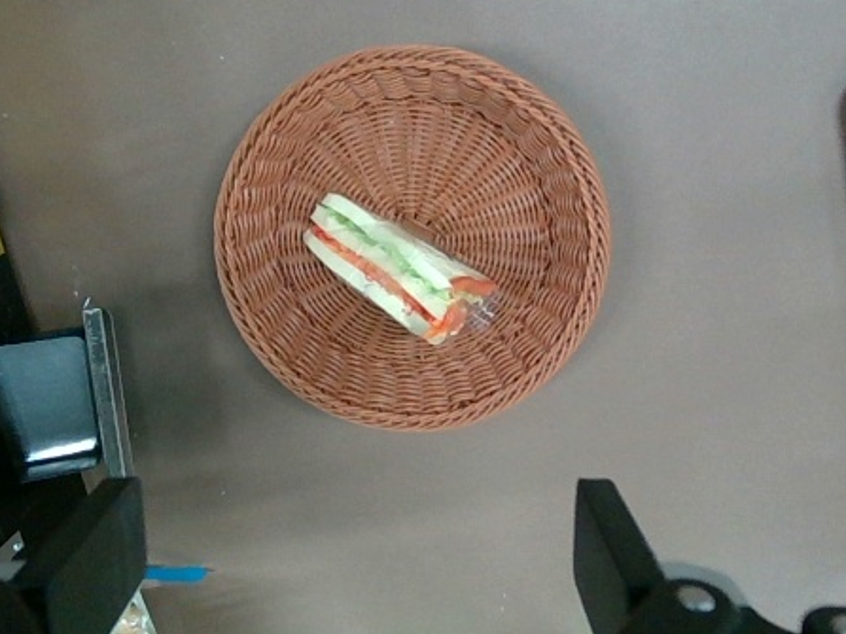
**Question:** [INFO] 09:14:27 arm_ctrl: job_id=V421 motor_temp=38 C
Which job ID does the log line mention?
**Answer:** The log line gives the job ID as V421.

**Question:** Distance of the basket near (540, 152) from the lens?
**Answer:** 54.6 centimetres

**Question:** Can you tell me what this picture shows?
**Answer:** A wrapped sandwich lies in a round, brown woven basket on a plain grey surface, with dark gripper parts at the edges of the view.

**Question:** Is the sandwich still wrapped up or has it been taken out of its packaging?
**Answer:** Still wrapped

**Question:** Determine the physical width of the basket near (540, 152).
**Answer:** 29.2 centimetres

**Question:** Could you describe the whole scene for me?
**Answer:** Seen from above, a round reddish-brown woven basket sits on a greyish surface with a wrapped sandwich inside it, showing green and red-orange fillings. Black gripper parts reach in at the bottom corners, and a dark object with a shiny metallic edge is at the left. A bit of something bright blue also shows near the lower left.

